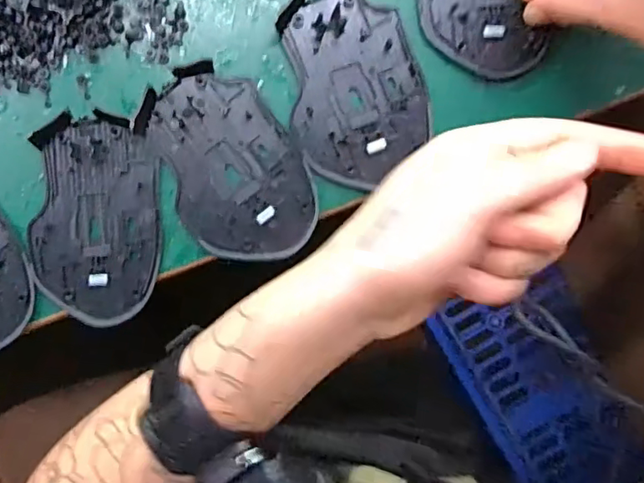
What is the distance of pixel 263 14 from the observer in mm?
304

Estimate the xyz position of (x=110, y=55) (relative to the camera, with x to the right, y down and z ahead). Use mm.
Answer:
(-120, -106, 291)

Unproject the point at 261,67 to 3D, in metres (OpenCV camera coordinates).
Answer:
(-0.035, -0.099, 0.306)

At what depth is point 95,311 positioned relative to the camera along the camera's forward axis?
0.29 metres

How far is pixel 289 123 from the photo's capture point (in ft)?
1.01

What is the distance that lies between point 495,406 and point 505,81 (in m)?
0.48

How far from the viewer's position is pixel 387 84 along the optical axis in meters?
0.32

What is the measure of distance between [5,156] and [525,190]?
0.860 ft

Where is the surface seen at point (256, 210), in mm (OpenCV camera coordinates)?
(-39, -19, 307)

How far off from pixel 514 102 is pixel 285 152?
0.13 m

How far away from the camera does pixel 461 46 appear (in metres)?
0.32

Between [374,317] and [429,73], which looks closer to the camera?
[374,317]

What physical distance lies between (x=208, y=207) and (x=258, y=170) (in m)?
0.04

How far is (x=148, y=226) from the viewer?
30.0cm

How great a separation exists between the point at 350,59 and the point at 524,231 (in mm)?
138

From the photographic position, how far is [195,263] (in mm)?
305

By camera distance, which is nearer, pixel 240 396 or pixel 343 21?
pixel 240 396

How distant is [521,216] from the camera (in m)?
0.24

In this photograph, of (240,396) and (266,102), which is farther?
(266,102)

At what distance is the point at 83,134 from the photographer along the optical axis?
0.29 metres

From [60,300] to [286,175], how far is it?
145mm
